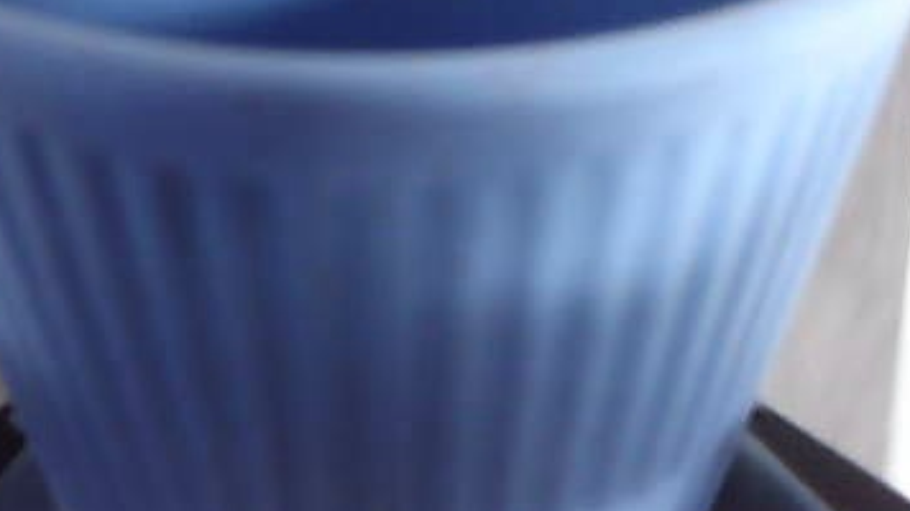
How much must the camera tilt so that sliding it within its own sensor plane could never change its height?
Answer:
approximately 57 deg
